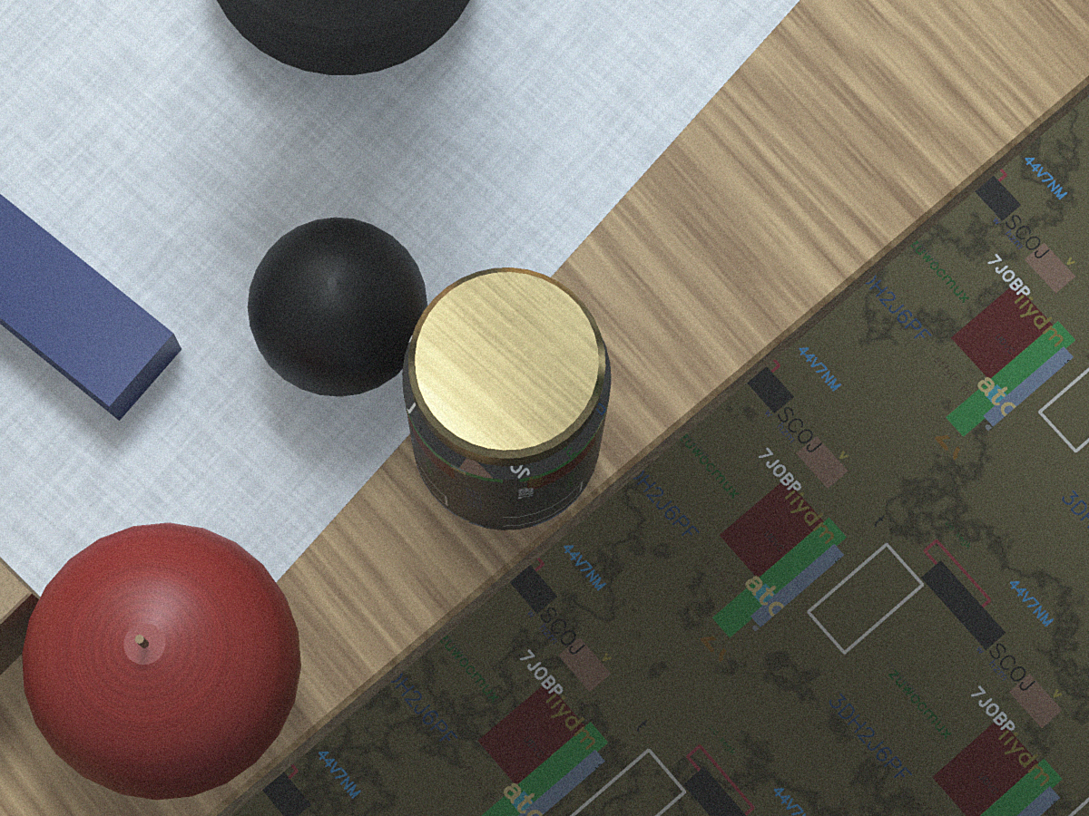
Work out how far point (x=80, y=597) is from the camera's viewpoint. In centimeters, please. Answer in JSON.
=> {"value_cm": 70.7}
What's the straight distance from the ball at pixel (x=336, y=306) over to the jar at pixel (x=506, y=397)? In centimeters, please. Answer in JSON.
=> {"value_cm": 8.4}
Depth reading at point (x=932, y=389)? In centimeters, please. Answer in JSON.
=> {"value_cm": 167.8}
